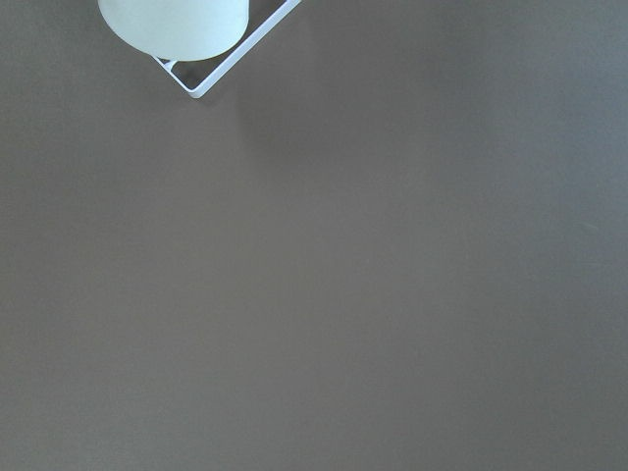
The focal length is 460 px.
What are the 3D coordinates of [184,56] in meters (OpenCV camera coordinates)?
(-0.066, -0.092, 0.232)

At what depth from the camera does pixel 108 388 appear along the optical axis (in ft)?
1.050

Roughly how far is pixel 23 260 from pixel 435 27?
33.8cm

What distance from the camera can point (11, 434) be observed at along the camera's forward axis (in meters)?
0.317

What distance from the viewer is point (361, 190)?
0.328m

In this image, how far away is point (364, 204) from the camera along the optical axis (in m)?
0.328

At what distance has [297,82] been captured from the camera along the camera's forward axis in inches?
12.91

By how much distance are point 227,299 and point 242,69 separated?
0.542ft

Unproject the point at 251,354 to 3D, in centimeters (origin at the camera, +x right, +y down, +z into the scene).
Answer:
(-4.5, 8.3, 32.4)

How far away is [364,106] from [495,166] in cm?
10.4

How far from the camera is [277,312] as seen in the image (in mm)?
325

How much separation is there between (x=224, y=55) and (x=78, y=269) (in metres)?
0.182

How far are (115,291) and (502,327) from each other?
0.278m

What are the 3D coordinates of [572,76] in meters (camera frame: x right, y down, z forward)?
(0.190, -0.119, 0.335)

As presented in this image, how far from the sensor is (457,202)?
0.330 metres

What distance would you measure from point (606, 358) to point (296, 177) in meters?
0.262

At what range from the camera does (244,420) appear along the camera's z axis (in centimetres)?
32.3

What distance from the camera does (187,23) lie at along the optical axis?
0.712 feet
